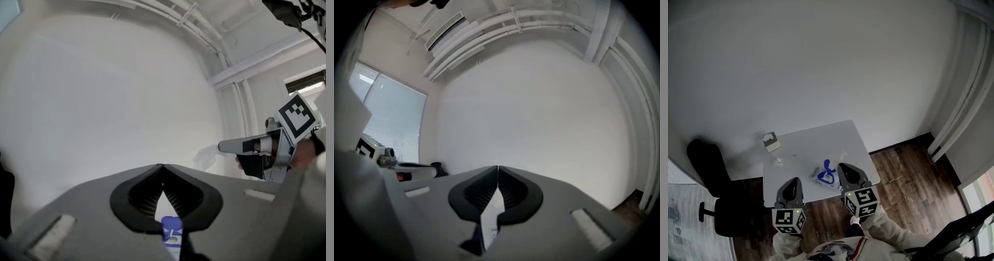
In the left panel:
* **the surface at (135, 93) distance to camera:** 69.4 cm.
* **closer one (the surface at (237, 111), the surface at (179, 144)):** The surface at (179, 144).
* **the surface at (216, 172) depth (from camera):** 117.2 cm.
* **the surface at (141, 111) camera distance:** 71.1 cm.
